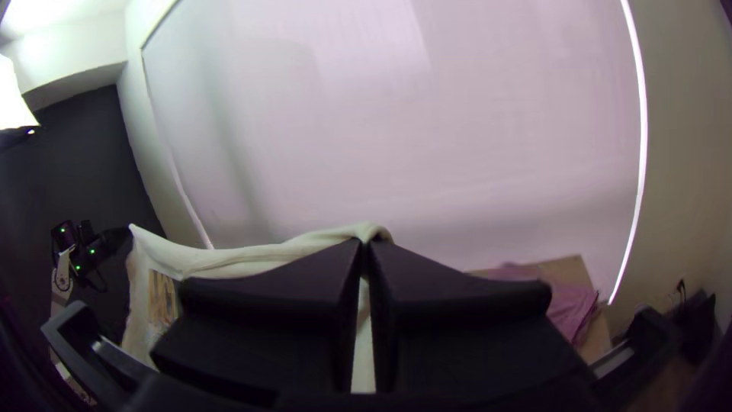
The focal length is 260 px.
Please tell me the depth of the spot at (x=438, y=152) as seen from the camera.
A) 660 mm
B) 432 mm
A)
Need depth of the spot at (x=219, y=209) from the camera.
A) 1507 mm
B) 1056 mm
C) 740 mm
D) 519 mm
B)
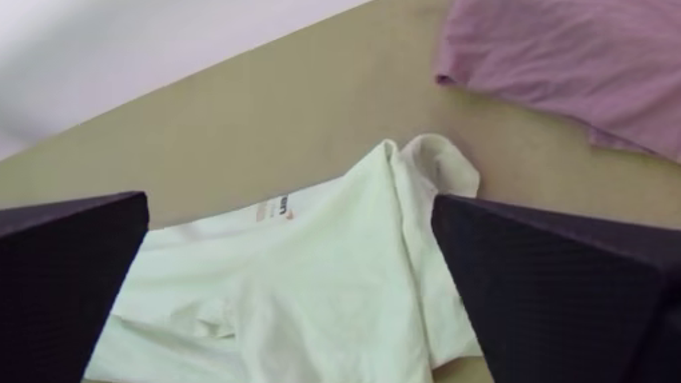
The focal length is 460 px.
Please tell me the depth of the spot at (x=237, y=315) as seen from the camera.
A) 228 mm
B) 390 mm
B)
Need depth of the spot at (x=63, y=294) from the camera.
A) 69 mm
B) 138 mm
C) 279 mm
A)
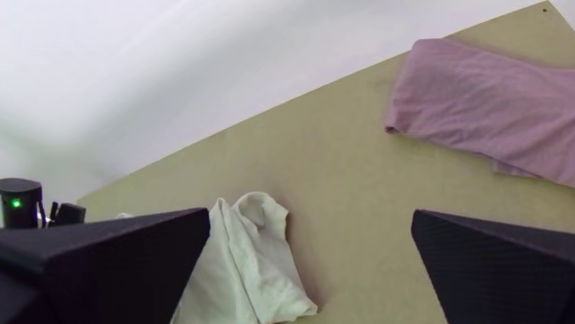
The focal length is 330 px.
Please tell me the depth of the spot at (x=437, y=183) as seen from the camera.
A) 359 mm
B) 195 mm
A)
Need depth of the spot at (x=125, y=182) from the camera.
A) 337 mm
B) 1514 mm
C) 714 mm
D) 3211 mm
C)
